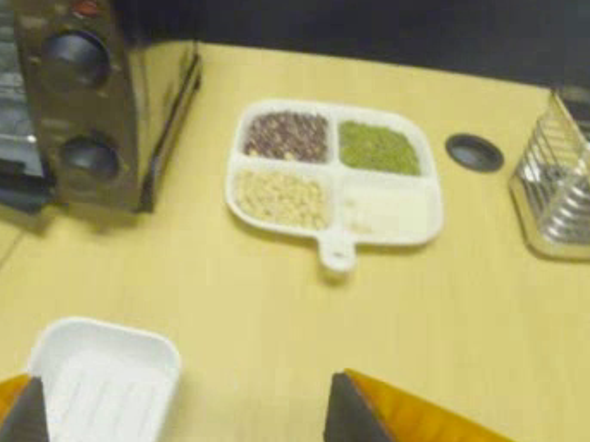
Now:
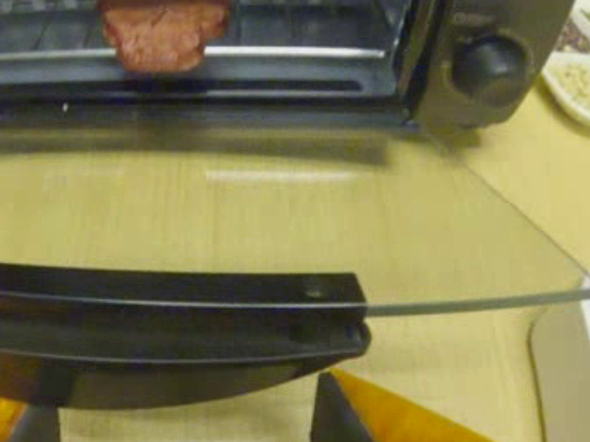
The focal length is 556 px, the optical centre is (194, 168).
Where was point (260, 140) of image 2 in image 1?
out of view
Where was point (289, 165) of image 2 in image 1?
out of view
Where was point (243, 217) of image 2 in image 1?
out of view
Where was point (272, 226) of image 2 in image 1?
out of view
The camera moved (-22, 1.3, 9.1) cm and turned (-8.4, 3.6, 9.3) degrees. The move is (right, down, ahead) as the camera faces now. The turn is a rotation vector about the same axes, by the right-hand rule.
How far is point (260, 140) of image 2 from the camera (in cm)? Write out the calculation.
In image 1: out of view, so can't triangulate
Depth by eye ~ 28.4 cm
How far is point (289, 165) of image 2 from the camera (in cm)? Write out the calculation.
In image 1: out of view, so can't triangulate
Depth by eye ~ 27.2 cm
